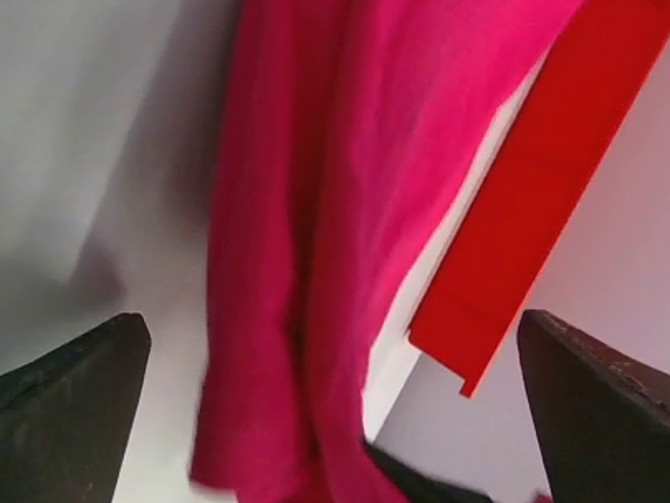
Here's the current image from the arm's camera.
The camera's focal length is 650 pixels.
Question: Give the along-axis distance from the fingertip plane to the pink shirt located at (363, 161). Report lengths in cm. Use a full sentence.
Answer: Ignoring sideways offset, the pink shirt located at (363, 161) is ahead of the fingertips along the approach axis by 1.2 cm.

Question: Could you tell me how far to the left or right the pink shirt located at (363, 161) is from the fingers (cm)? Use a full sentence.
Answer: Lining my fingers up with the pink shirt located at (363, 161) takes a sideways move of 0.7 cm right.

